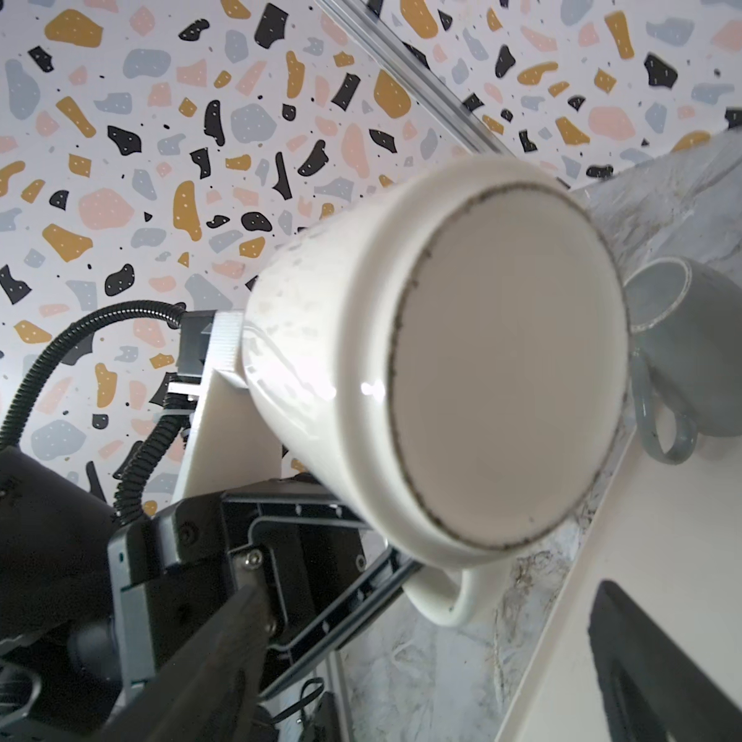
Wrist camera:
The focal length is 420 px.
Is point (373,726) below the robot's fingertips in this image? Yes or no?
yes

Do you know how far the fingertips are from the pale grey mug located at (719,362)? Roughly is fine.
23 centimetres

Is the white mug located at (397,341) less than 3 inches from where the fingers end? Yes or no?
yes

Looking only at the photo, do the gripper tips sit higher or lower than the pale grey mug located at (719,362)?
lower

